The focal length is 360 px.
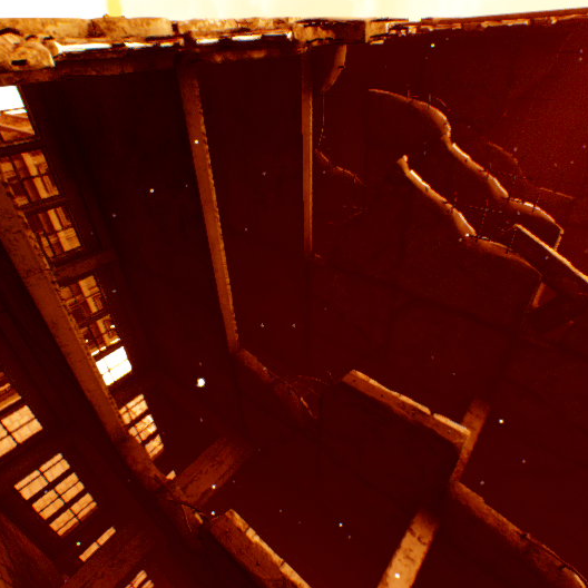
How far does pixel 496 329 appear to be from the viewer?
732 centimetres

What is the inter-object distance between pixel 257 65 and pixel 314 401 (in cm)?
1042

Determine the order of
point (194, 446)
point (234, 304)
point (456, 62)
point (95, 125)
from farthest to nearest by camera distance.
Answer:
point (194, 446) → point (234, 304) → point (456, 62) → point (95, 125)

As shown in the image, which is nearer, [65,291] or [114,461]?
[114,461]

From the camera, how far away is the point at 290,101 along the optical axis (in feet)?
25.2

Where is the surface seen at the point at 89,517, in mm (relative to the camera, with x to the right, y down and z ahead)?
(-7744, 8427, 13349)

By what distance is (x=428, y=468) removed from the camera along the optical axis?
596 cm

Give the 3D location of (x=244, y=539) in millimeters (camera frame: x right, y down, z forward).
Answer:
(-608, 2964, 4356)

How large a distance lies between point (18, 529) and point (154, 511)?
644 cm

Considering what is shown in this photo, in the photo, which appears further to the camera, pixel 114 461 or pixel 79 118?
pixel 114 461

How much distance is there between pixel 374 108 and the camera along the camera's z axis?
29.8ft

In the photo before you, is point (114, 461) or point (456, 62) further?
point (456, 62)

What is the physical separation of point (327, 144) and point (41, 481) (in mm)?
54523

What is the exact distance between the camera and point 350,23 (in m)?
3.43

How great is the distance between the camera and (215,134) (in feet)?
31.5

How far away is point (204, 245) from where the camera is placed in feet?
22.9

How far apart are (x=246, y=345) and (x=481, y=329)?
8.61 m

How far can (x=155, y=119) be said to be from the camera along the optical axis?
6.06 meters

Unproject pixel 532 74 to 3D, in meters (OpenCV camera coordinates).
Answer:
(6.34, -5.86, 9.63)

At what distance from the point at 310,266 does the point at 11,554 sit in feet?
33.7

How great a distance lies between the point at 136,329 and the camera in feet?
38.7

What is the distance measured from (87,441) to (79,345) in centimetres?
694

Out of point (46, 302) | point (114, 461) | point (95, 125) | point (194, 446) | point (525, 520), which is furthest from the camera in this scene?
point (194, 446)
